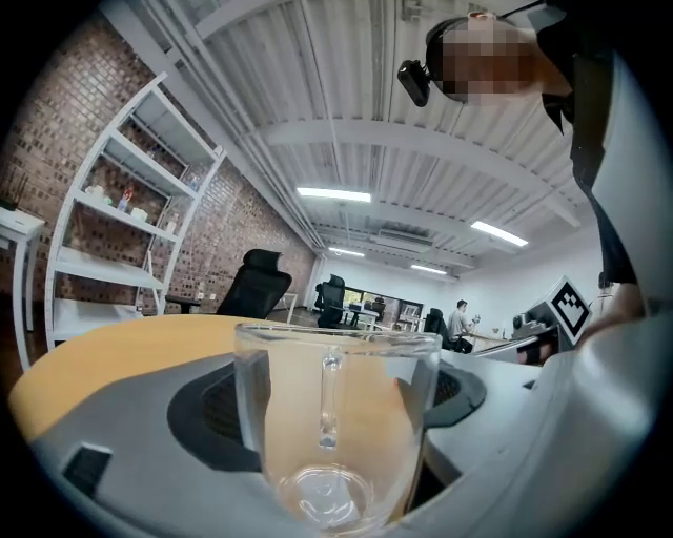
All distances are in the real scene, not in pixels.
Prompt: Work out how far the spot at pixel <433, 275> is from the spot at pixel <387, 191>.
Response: roughly 372 centimetres

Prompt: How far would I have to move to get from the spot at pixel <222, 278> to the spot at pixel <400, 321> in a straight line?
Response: About 527 centimetres, straight-line.

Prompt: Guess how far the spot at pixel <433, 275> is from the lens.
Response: Looks like 498 centimetres.

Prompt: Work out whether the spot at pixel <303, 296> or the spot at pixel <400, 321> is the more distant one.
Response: I think the spot at pixel <303, 296>.

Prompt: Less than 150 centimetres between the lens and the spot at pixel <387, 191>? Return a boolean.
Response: false

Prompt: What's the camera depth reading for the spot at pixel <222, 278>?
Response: That's 227 centimetres.

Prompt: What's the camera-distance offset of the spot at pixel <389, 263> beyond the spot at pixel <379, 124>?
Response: 363 centimetres behind.

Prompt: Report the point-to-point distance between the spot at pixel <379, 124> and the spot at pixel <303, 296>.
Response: The distance is about 569 centimetres.

